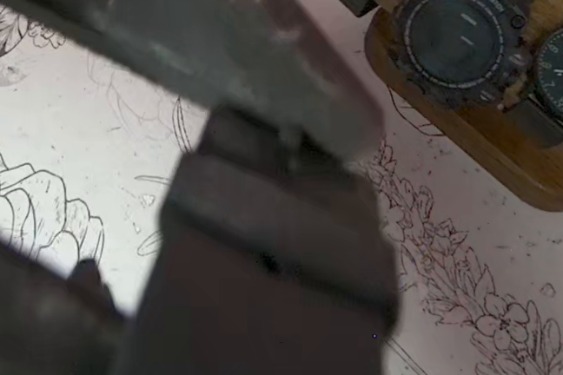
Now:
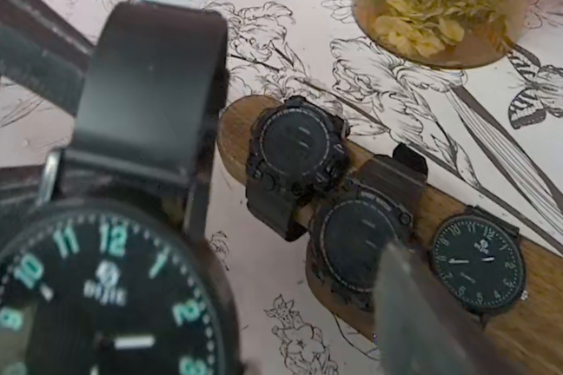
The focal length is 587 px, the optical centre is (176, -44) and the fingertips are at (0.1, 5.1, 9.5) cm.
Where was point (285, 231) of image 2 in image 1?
[359, 8]
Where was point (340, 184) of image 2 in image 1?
out of view
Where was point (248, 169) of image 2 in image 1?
out of view
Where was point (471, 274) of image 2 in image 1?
out of view
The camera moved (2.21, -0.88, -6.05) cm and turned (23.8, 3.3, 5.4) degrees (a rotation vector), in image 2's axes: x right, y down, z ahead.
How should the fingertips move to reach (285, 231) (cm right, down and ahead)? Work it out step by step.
Same point in image 1: (359, 8)
Lens distortion: small
With the camera's turn undone = (359, 8) rotated by (-23.8, -3.3, -5.4) degrees = (360, 256)
Parallax in x = 360 - 285 = 75 px
Pixels from centre = 360 - 176 = 184 px
Depth = (focal length * move right - pixels from centre * move ahead) / parallax = (587 * 2.21 - 184 * (-6.05)) / 75 = (1297.27 - (-1113.2)) / 75 = 2410.47 / 75 = 32.1 cm
Right of the camera ~ 6.0 cm
Down from the camera ~ 14.0 cm
Offset = (right, down, depth) - fingertips = (6.0, 14.0, 32.1) - (0.1, 5.1, 9.5) = (5.9, 8.9, 22.6) cm
If I closed now, would that point be between the fingertips? no
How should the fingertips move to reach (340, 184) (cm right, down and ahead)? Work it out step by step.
Same point in image 1: out of view, so can't triangulate
Estimated depth ~ 31.1 cm
Right of the camera ~ 8.7 cm
Down from the camera ~ 11.3 cm
Offset = (right, down, depth) - fingertips = (8.7, 11.3, 31.1) - (0.1, 5.1, 9.5) = (8.6, 6.2, 21.6) cm
If I closed now, would that point be between the fingertips? no
